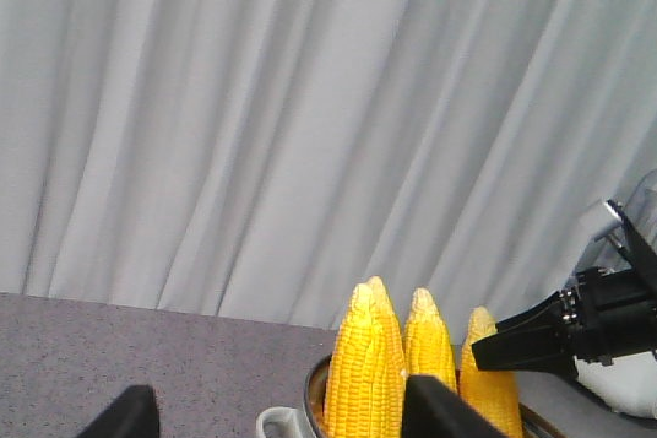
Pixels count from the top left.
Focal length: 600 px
| the corn at (487,391) distance from fingertips | 0.423 m |
